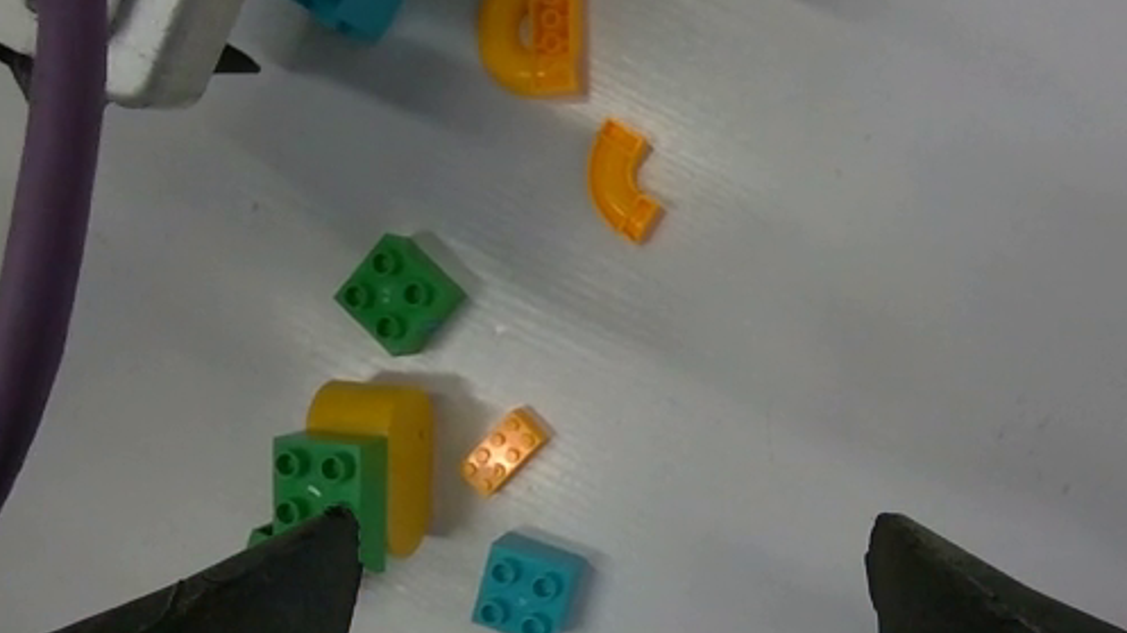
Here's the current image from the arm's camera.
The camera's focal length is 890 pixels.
Measure the width of the green brick at <400, 296> from the image. Answer in a sentence. Answer: The true width of the green brick at <400, 296> is 0.034 meters.
What is the direct line distance between the small orange brick at <520, 436> and the green brick at <400, 296>? Answer in a sentence. Answer: The 3D distance between the small orange brick at <520, 436> and the green brick at <400, 296> comes to 0.066 meters.
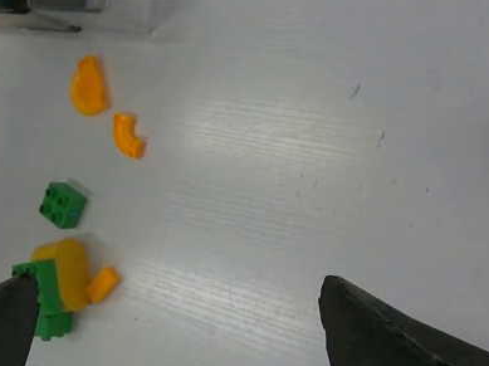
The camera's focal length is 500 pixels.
Measure the width of the small green lego at <63, 205> from the image. Answer in a sentence. Answer: The true width of the small green lego at <63, 205> is 0.037 meters.
